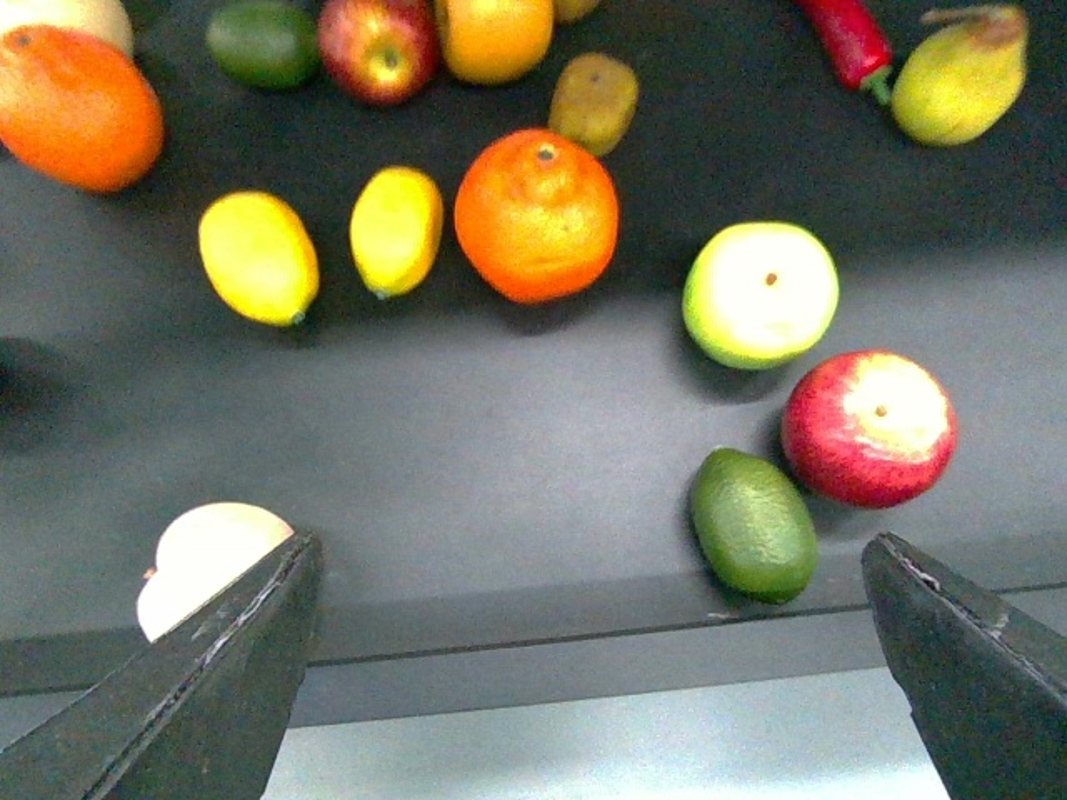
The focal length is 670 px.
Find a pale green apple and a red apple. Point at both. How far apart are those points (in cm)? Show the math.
Pale green apple: at (761, 294), depth ≈ 36.2 cm
Red apple: at (869, 427), depth ≈ 33.6 cm
Gap across the image ≈ 8.6 cm
Depth gap = 36.2 − 33.6 = 2.6 cm
Straight-line distance = √(gap across the image² + depth gap²) = √(8.6² + 2.6²) = 9.0 cm
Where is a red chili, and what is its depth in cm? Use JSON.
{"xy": [851, 37], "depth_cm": 47.0}
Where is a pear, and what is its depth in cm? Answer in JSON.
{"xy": [959, 75], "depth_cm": 41.6}
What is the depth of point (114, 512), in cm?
39.7
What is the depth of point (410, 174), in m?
0.416
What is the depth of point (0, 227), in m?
0.462
